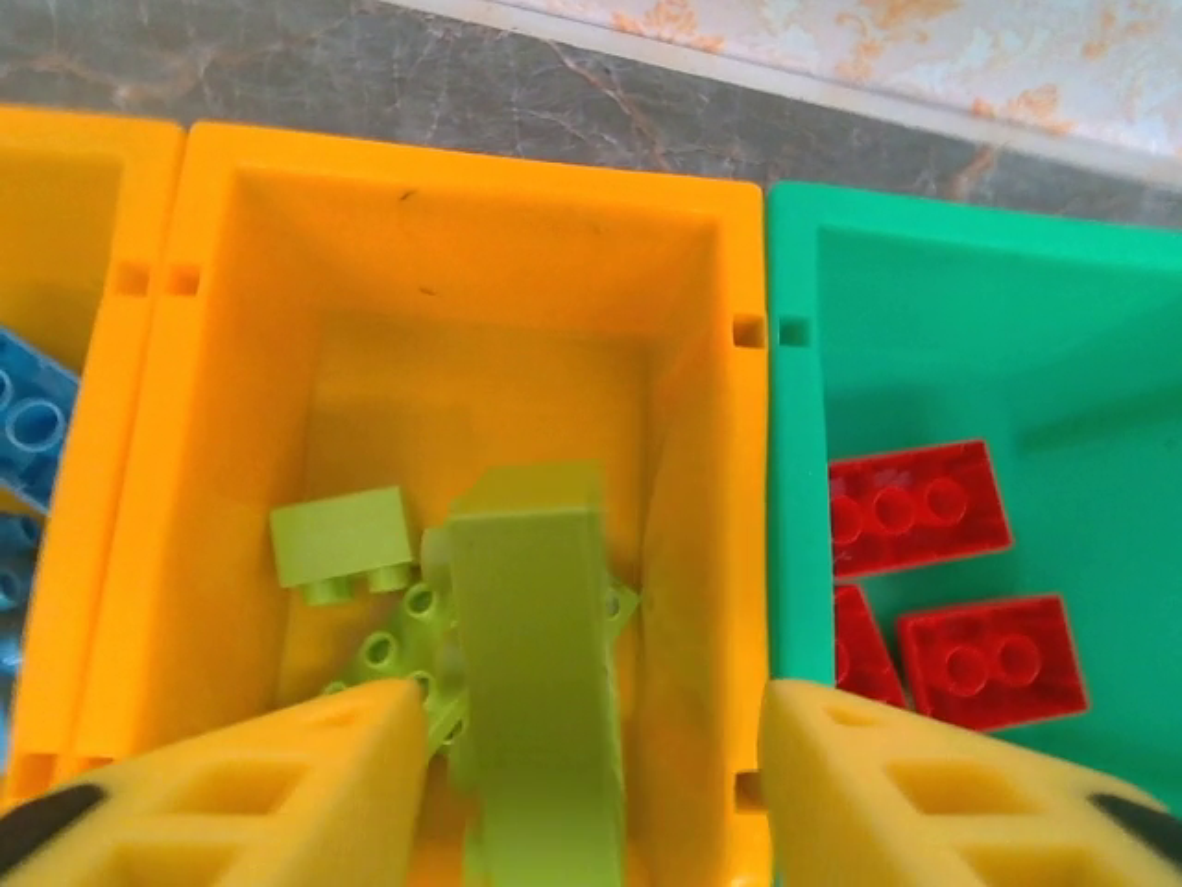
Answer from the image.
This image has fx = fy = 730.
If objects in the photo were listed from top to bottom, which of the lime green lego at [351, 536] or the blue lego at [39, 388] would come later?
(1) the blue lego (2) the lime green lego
2
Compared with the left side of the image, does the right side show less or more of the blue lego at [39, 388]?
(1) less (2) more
1
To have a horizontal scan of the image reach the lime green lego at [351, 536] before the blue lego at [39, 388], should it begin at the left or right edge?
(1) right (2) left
1
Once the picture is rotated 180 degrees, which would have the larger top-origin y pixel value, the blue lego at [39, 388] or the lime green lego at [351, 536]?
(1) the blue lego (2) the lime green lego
1
